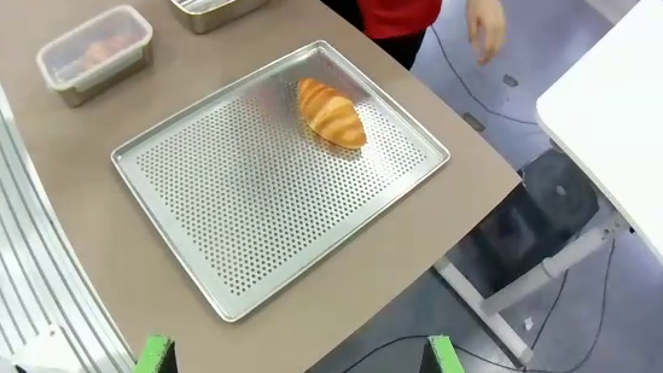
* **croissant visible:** yes
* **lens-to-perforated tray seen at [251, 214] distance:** 22.7 inches
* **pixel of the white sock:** not visible
